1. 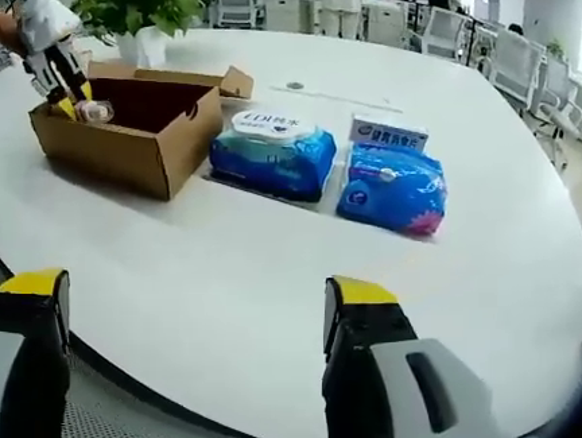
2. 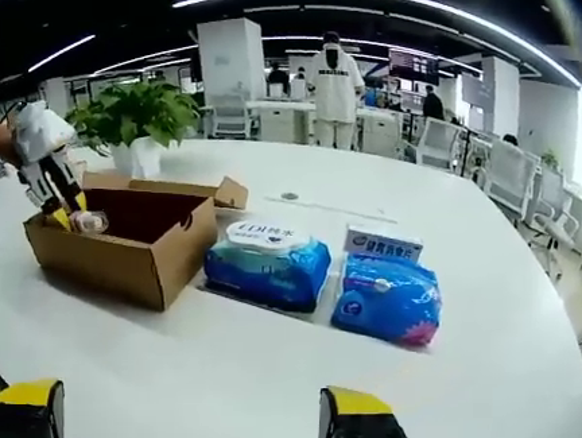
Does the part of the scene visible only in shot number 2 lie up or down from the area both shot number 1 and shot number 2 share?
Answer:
up
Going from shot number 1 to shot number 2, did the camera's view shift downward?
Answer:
no
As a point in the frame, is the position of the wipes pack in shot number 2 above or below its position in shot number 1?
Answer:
below
